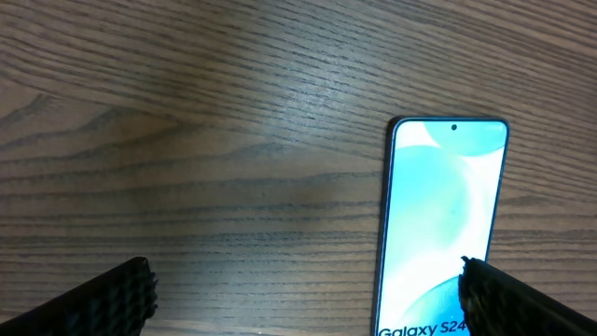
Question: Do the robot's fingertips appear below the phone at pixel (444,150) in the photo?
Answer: Yes.

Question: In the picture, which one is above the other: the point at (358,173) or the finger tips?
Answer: The point at (358,173).

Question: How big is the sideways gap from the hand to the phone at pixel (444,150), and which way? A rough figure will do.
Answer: 8 cm right.

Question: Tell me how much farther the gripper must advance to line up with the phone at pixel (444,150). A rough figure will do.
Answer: 9 cm.

